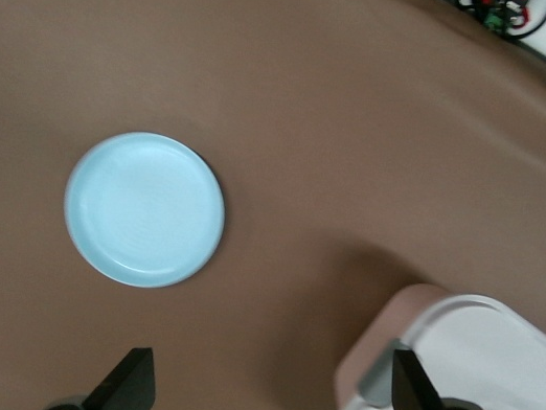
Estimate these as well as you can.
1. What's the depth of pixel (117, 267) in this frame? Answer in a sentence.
Along the camera's viewing axis, pixel (117, 267) is 510 millimeters out.
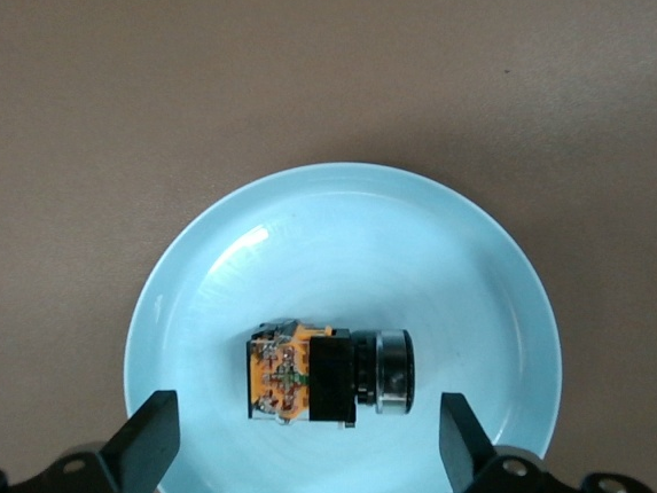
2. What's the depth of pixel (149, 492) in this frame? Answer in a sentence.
Along the camera's viewing axis, pixel (149, 492) is 128 millimeters out.
